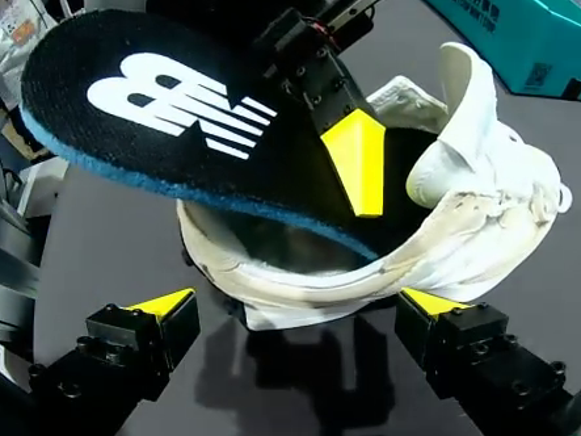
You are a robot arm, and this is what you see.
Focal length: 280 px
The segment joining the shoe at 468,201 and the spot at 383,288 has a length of 2.0 inches.
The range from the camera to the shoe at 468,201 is 3.5 inches.
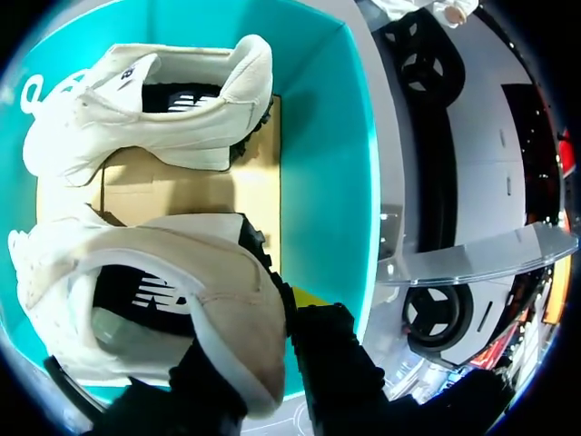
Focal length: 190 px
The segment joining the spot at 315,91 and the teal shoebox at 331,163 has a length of 3.0 inches.
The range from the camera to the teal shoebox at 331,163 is 5.4 inches.
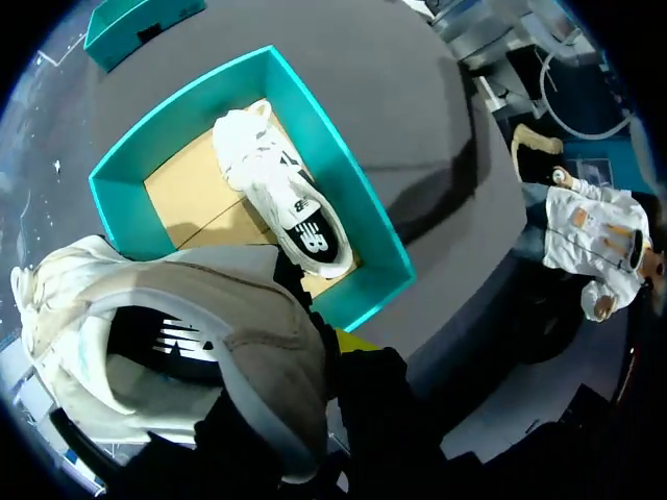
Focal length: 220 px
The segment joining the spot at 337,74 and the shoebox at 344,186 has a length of 10.9 inches.
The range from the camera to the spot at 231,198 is 12.9 inches.
